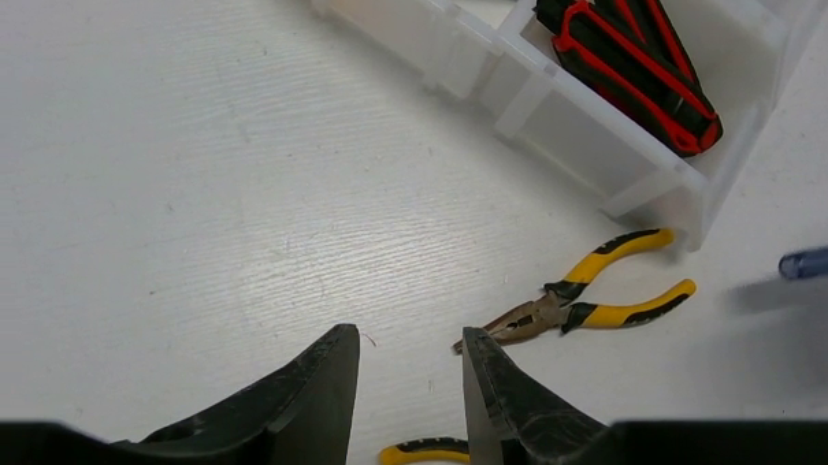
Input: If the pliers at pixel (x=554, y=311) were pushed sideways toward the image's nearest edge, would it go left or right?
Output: right
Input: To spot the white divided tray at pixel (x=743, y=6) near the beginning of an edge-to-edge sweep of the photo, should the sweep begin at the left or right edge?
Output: right
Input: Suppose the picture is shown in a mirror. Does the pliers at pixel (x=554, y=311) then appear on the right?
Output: no
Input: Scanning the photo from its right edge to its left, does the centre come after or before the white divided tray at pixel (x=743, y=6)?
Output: after
